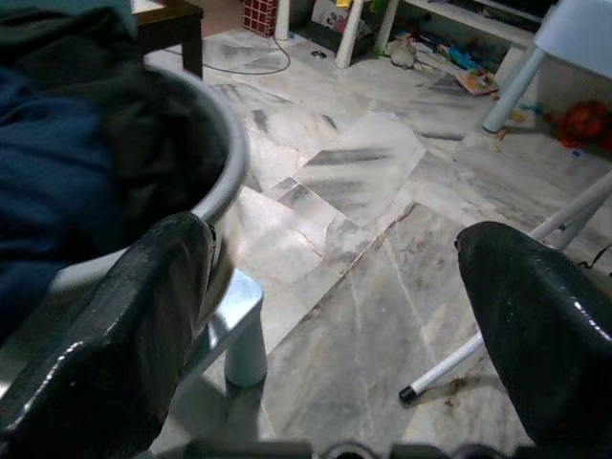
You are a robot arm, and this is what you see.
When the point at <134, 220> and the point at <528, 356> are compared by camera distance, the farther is the point at <134, 220>.
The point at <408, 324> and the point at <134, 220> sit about seventy-eight centimetres from each other.
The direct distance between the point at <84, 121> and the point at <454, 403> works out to eighty-four centimetres.
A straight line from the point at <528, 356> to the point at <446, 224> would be one hundred nineteen centimetres long.
